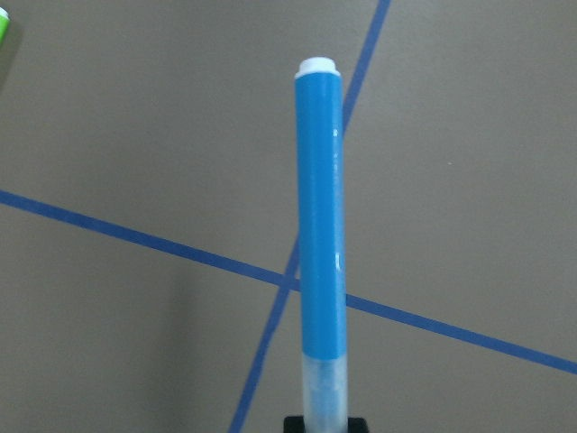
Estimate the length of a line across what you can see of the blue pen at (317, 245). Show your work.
Real size ≈ 1.4 cm
Endpoints: (301, 246), (344, 244)
Size in pixels = sqrt((344 - 301)^2 + (246 - 244)^2) = 43 px
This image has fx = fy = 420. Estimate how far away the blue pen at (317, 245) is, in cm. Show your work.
Depth = focal length * real size / size in pixels = 420 * 1.4 / 43 = 13.7 cm
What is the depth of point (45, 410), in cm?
33.3
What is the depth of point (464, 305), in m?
0.36
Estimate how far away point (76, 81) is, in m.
0.33
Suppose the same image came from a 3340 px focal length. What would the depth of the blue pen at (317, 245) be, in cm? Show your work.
Depth = focal length * real size / size in pixels = 3340 * 1.4 / 43 = 108.7 cm
